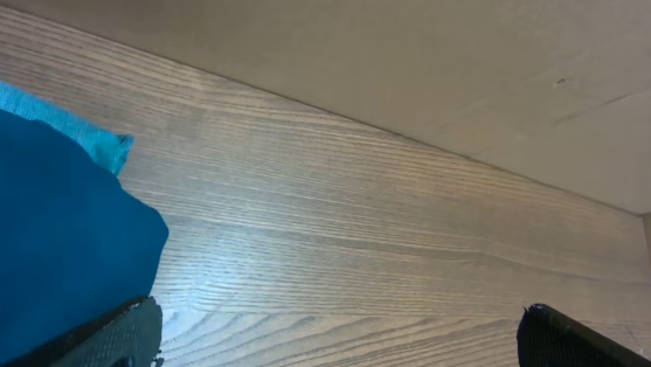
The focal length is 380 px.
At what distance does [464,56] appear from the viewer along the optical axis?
0.379 meters

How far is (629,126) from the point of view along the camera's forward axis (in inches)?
19.81

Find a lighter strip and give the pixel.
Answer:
[84, 134]

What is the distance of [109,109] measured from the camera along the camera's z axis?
0.376 m

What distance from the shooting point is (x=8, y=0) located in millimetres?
345

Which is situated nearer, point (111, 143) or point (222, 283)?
point (111, 143)

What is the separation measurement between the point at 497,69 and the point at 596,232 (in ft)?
2.086

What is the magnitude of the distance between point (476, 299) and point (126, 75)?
1.811 ft

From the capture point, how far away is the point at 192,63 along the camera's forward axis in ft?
1.374

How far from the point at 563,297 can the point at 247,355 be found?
61.6cm

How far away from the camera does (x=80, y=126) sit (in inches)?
11.88

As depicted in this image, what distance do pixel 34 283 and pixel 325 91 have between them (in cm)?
34.0

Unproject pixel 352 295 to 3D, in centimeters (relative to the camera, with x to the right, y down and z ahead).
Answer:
(3.3, 13.7, 46.6)

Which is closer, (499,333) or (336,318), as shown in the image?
(336,318)

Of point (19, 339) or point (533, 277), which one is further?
point (533, 277)

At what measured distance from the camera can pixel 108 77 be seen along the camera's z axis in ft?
1.250

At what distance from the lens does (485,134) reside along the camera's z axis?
0.547 m

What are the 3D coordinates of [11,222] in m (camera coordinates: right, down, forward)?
(-0.163, 0.020, 0.203)
